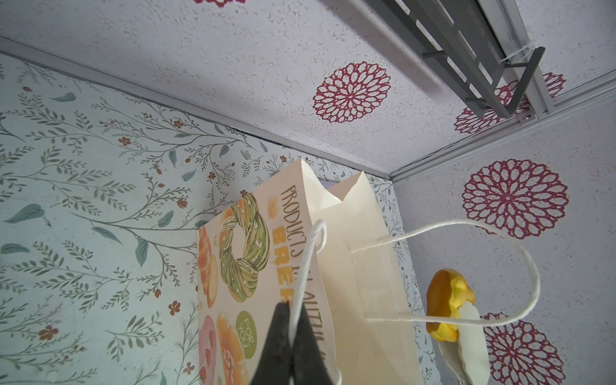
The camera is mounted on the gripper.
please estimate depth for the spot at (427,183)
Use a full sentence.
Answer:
The spot at (427,183) is at a depth of 78.2 centimetres.
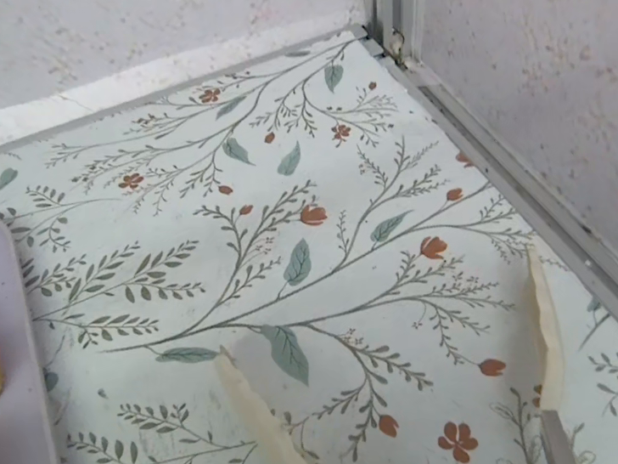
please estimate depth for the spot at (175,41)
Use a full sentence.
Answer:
The spot at (175,41) is at a depth of 47.6 centimetres.
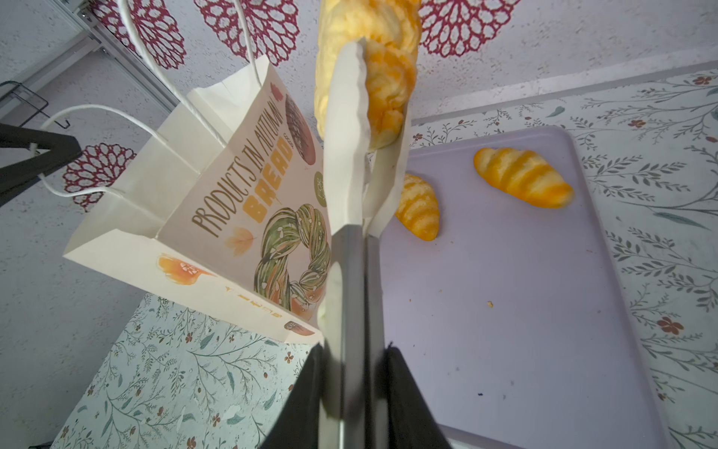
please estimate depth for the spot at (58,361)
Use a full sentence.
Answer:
The spot at (58,361) is at a depth of 52.7 centimetres.
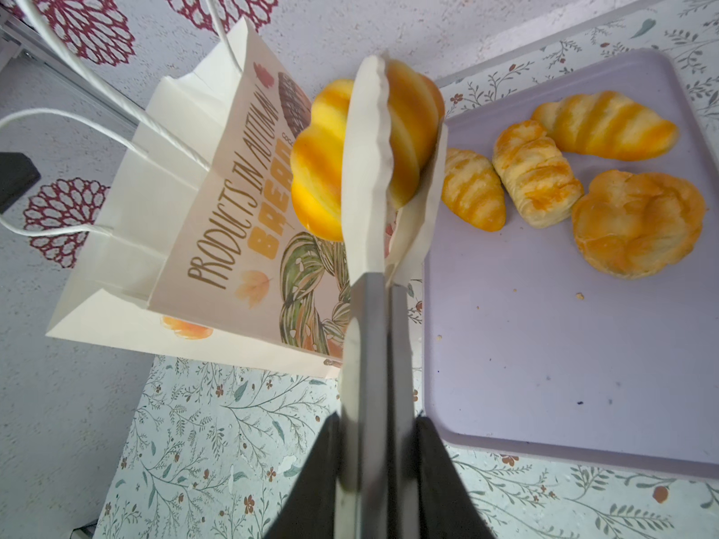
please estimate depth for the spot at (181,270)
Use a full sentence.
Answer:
The spot at (181,270) is at a depth of 15.8 centimetres.
